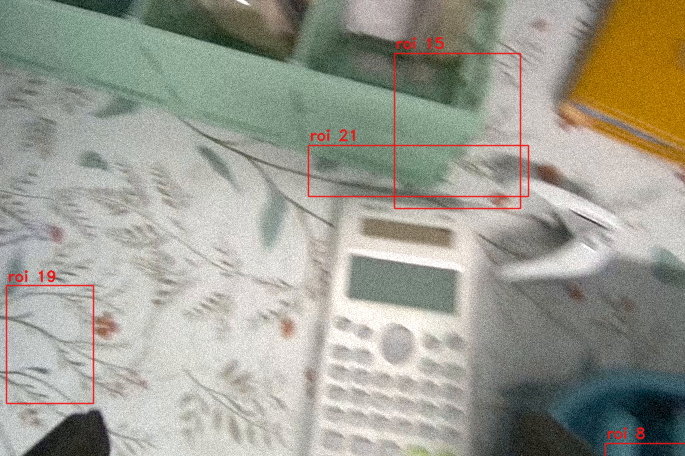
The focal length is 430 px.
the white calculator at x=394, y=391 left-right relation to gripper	right
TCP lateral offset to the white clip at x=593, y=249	right 15 centimetres
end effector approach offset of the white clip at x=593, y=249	12 centimetres
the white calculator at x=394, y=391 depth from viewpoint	22 centimetres
